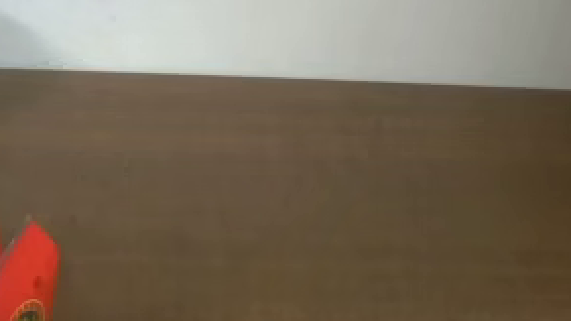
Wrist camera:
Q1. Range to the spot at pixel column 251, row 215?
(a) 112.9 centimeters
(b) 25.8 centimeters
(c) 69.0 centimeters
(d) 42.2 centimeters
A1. d

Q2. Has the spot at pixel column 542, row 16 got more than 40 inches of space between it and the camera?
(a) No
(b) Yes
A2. a

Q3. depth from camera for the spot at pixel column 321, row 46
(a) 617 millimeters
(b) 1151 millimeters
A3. a

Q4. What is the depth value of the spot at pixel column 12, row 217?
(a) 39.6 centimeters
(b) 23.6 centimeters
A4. a

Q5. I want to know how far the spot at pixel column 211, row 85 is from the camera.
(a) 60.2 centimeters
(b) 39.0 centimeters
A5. a

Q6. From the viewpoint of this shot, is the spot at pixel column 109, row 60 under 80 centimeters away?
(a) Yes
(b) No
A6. a

